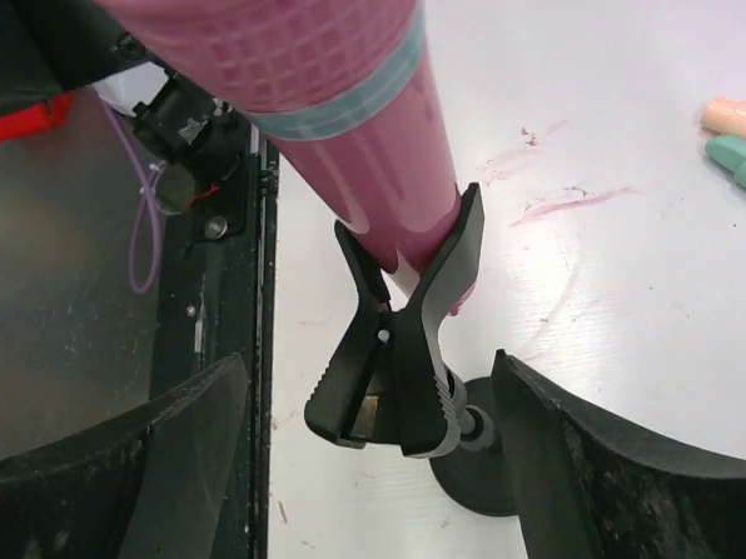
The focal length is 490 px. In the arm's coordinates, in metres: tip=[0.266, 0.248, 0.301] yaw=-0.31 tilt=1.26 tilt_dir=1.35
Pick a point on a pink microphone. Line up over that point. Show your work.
Pink microphone: at (331, 75)
Going straight down, the gripper lands at: (368, 367)
Offset right in the image ≈ 0.024 m (measured parallel to the ground, though from here the point appears left of the landing spot)
Offset up in the image ≈ 0.021 m
Image right, in the arm's axes = (cos(yaw), sin(yaw)) = (cos(-0.31), sin(-0.31)) = (0.952, -0.305)
Image up, in the arm's axes = (-sin(yaw), cos(yaw)) = (0.305, 0.952)
Move = offset right × image right + offset up × image up = 0.024 × (0.952, -0.305) + 0.021 × (0.305, 0.952) = (0.029, 0.013) m
New position = tip + move = (0.266, 0.248) + (0.029, 0.013) = (0.295, 0.261) m
Distance to move = √(0.029² + 0.013²) = 0.032 m
Already lined up (within 0.02 m)? 0.032 ≥ 0.02, so no
